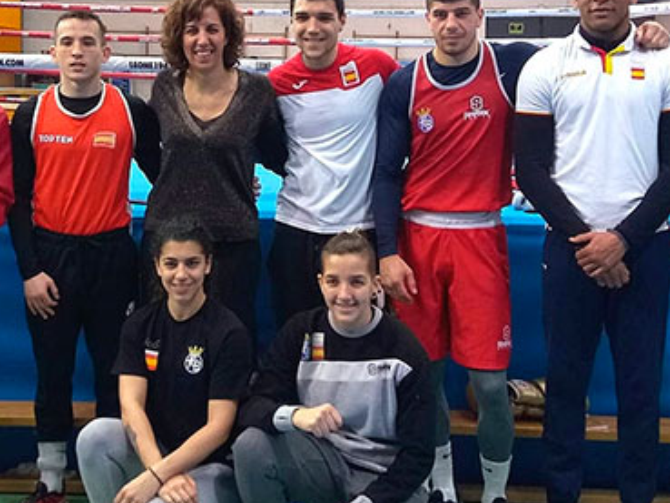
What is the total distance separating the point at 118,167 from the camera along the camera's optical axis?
2.57 m

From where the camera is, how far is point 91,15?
2.56m

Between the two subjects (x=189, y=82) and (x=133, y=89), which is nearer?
(x=189, y=82)

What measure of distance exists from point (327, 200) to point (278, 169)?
0.66 feet

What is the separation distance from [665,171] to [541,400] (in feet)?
2.82

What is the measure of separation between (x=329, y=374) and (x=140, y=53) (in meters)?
13.7

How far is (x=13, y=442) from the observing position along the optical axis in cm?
302

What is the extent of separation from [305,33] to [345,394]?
901 mm

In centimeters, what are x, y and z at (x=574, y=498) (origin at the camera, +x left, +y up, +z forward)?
(-59, -62, 256)

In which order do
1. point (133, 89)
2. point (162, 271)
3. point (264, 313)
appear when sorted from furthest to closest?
point (133, 89) → point (264, 313) → point (162, 271)

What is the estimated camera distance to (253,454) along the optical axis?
2206 mm

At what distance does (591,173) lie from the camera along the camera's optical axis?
244 cm

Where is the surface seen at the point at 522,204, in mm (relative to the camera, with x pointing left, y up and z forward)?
(-569, 144, 3177)

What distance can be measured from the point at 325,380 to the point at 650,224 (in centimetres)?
82

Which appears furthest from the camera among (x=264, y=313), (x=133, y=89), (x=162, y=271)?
(x=133, y=89)

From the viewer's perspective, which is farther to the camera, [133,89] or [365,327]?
[133,89]

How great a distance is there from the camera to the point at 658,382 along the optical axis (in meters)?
2.48

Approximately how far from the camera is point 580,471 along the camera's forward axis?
2542 millimetres

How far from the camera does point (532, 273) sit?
306 cm

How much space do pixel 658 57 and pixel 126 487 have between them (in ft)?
5.16

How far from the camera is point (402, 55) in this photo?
15.5 m

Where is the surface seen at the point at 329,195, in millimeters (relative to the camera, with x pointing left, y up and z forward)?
(16, 144, 2584)
